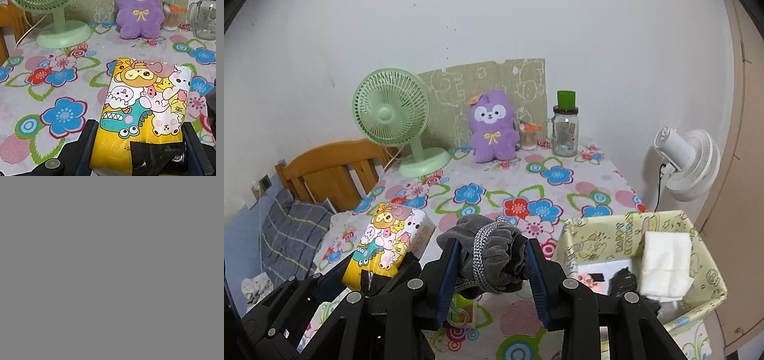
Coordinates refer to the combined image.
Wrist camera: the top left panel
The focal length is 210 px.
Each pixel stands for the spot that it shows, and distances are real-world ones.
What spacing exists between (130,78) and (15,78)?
40.4 centimetres

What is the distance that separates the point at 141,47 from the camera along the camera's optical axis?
538 millimetres

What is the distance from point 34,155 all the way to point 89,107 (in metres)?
0.133

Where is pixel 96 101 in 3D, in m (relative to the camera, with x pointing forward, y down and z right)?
(0.383, 0.025, -0.023)

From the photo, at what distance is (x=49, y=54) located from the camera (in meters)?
0.535

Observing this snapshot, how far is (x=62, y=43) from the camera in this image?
1.828 feet

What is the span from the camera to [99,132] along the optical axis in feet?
0.349

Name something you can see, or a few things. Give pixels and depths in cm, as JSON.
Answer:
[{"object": "yellow cartoon-print tissue pack", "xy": [145, 102], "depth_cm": 11.5}, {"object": "floral table", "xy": [55, 79], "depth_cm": 44.3}, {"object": "purple plush toy", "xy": [139, 5], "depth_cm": 54.0}]

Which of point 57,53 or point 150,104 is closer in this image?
point 150,104

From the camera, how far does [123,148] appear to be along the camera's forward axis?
100mm

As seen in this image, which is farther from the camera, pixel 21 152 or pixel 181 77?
pixel 21 152

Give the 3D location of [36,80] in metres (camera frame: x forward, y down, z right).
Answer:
(0.444, -0.015, -0.162)

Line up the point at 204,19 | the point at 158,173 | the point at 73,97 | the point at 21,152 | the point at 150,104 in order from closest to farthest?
1. the point at 158,173
2. the point at 150,104
3. the point at 21,152
4. the point at 73,97
5. the point at 204,19

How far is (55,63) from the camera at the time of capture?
497mm

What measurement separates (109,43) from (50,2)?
0.659 feet

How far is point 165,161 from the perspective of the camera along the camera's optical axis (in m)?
0.095

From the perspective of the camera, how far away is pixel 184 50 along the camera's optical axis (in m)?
0.517

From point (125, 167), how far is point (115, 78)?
0.180ft
